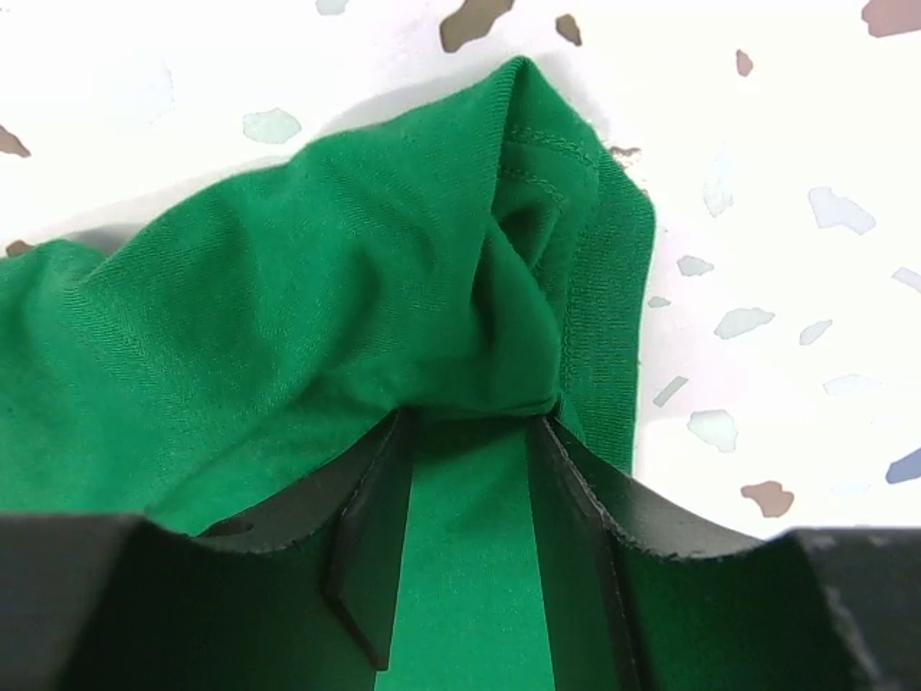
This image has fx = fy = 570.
Tell the distance of the fingers tips to the green cloth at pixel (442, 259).
=> The green cloth is 0.050 m away.
